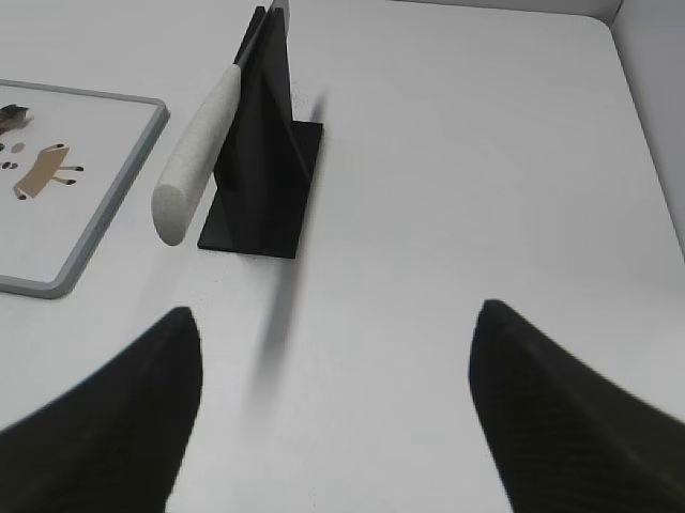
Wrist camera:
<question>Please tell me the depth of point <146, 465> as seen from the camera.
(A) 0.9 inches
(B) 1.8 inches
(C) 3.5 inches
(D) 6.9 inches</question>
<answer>(C) 3.5 inches</answer>
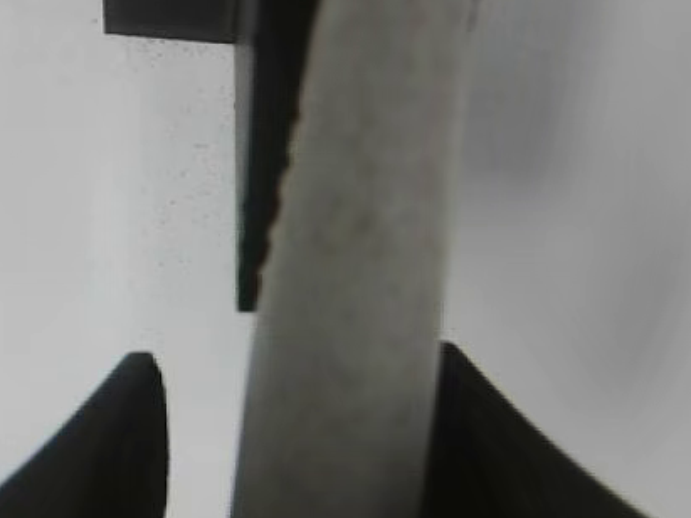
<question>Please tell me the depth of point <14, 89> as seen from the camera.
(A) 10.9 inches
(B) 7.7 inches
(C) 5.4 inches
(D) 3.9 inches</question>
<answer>(B) 7.7 inches</answer>
